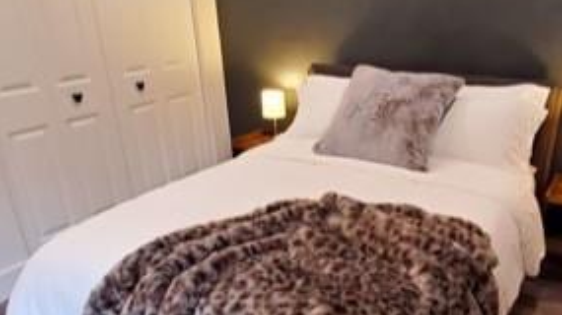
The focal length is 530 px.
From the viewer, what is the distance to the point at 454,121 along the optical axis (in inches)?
100

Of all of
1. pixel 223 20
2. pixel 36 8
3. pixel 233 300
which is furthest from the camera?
pixel 223 20

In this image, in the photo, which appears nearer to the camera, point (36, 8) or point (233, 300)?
point (233, 300)

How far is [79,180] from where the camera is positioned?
3172 mm

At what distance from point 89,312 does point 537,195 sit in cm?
217

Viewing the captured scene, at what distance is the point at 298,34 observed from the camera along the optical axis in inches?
137

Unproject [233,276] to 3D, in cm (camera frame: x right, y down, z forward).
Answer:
(-13, 36, 155)

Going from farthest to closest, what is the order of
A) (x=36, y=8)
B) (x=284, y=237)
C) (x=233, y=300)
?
(x=36, y=8), (x=284, y=237), (x=233, y=300)

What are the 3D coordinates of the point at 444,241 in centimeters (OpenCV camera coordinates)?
(53, 27, 162)

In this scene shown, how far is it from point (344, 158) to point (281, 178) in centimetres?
39

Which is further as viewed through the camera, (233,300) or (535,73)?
(535,73)

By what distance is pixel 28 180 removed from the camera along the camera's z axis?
292 cm

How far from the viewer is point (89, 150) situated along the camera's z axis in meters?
3.20

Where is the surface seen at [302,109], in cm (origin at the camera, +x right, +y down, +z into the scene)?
(14, -26, 310)

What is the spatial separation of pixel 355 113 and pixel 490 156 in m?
0.68

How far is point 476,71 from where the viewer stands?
2.88 meters

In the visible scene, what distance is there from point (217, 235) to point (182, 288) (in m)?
0.26

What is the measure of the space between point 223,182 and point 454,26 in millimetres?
1545

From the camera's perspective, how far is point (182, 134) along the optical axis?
3.78 m

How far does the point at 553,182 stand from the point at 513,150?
1.44 ft

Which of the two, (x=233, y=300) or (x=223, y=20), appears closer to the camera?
(x=233, y=300)

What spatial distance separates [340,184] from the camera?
2258mm

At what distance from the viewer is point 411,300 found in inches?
53.5
